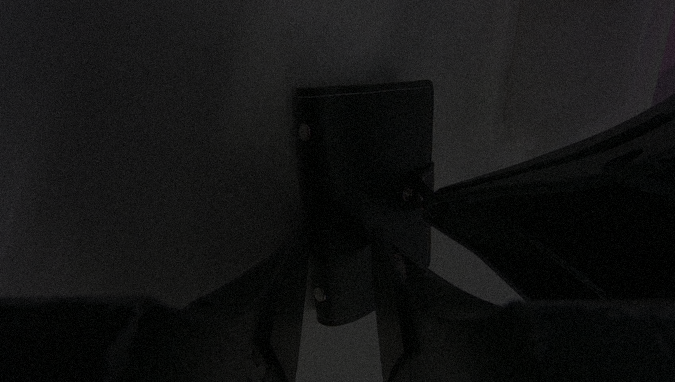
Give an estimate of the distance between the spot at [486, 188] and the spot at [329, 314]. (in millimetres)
about 90 mm

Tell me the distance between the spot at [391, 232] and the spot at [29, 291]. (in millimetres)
about 134 mm

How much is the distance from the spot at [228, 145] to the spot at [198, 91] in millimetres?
about 21 mm

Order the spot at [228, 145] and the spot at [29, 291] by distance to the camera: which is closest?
the spot at [29, 291]

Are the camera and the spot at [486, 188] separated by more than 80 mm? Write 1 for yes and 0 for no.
1

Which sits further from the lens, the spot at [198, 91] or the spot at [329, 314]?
the spot at [329, 314]

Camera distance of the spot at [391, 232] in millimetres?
about 170 mm

